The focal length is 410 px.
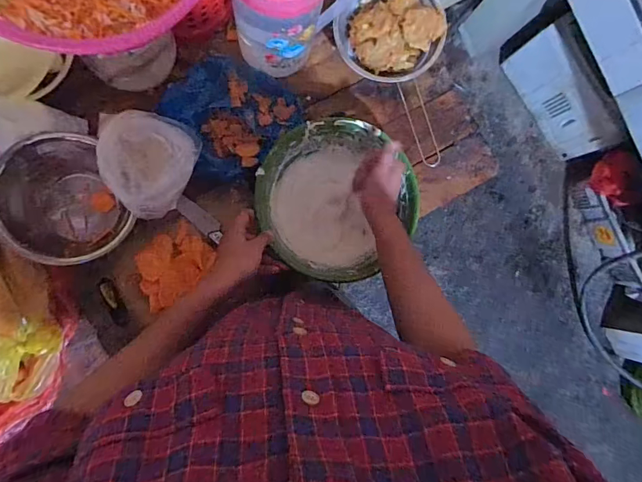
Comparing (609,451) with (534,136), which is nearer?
(534,136)

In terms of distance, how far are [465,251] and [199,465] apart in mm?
1520

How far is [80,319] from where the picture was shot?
1.994ft

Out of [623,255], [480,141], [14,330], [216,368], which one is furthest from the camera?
[623,255]

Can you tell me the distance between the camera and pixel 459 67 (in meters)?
1.646

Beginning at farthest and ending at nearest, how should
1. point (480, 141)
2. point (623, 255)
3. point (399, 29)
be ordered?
point (623, 255), point (480, 141), point (399, 29)

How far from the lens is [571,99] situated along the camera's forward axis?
58.59 inches

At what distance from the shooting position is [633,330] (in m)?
1.650

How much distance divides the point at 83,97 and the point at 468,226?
1368 mm

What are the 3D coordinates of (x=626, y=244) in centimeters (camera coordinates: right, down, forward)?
(118.3, 1.2, 157.0)

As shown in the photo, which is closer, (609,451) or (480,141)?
(480,141)

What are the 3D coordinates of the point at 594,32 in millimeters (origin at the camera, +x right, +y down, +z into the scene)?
(789, -601, 1172)

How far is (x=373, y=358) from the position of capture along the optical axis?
12.14 inches

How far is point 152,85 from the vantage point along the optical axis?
637mm

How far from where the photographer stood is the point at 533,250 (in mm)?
1651

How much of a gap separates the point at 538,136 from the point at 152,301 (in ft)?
5.414

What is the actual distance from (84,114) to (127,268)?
24.9 cm

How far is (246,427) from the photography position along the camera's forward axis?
0.260 metres

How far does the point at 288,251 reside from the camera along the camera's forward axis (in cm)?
59.4

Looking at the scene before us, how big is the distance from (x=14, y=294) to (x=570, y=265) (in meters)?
1.827

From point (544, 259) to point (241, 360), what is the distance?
167.0cm

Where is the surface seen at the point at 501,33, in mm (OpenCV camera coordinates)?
(683, -783, 1532)

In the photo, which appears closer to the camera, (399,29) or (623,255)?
(399,29)
